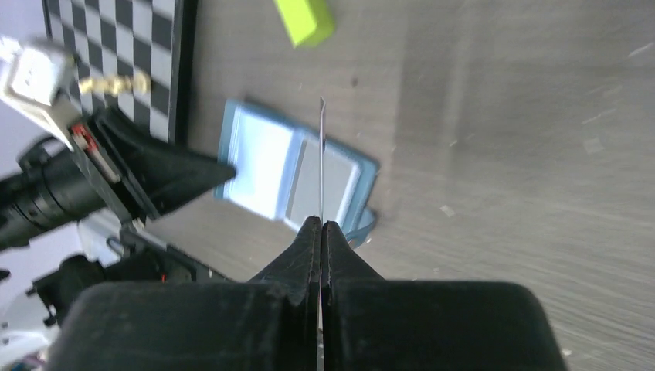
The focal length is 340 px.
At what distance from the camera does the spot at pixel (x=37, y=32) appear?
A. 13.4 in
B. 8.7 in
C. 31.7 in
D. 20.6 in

D

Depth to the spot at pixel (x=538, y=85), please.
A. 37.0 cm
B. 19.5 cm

B

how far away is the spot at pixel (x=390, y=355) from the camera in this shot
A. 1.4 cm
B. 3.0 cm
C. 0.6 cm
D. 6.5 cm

B

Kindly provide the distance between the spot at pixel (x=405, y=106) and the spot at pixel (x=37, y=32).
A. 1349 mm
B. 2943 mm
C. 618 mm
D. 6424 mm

C

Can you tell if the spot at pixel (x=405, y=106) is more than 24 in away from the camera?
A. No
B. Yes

A

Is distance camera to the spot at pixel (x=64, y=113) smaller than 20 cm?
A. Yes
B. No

B

